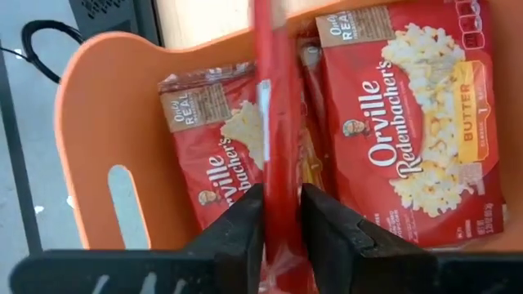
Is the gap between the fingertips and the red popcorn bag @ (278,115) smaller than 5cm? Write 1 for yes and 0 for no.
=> 1
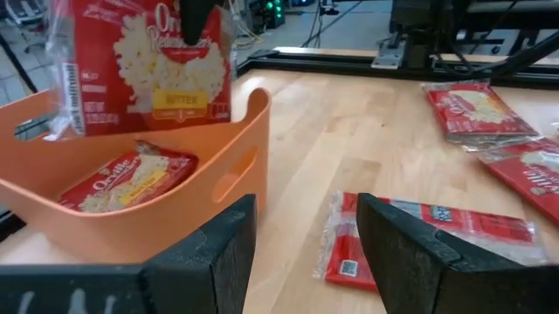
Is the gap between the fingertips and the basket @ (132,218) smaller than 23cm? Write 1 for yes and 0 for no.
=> 1
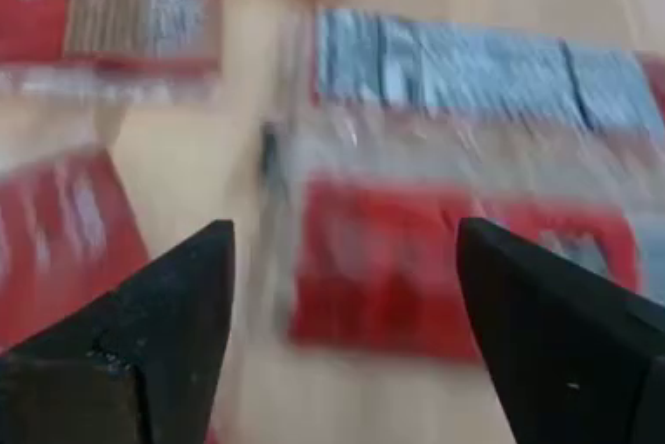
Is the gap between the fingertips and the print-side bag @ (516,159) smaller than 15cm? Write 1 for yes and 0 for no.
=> 1
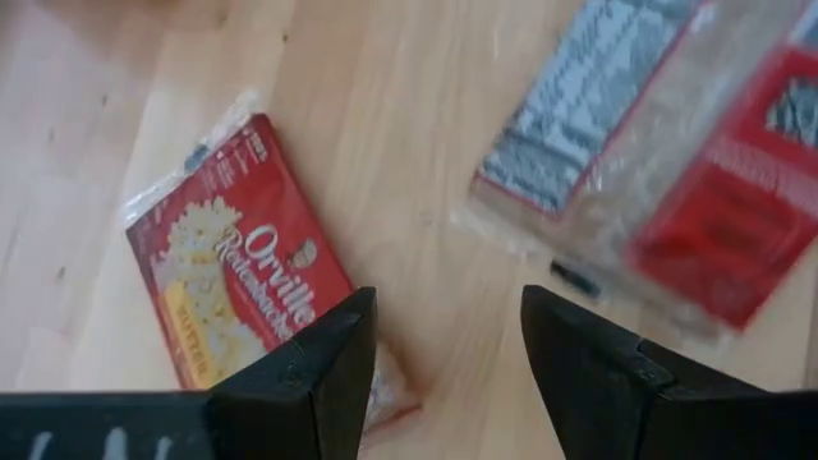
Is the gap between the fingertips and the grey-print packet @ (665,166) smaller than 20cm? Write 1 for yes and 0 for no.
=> 1
